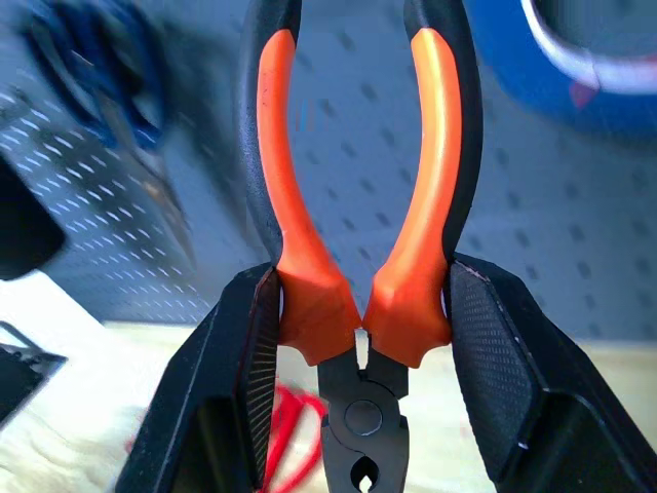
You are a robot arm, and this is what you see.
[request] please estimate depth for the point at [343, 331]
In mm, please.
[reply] Approx. 92 millimeters
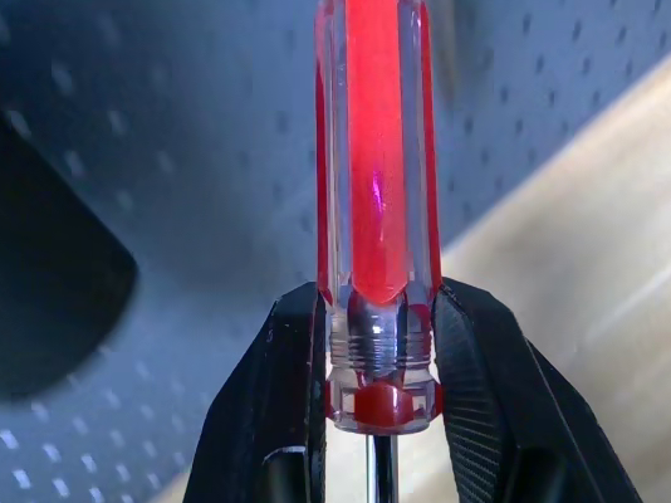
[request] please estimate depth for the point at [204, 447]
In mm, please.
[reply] Approx. 61 millimeters
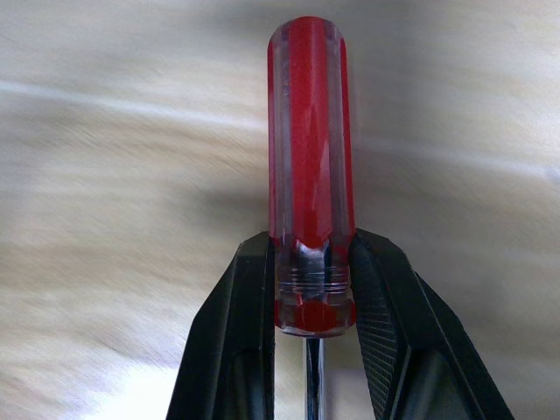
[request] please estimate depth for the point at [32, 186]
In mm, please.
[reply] Approx. 108 millimeters
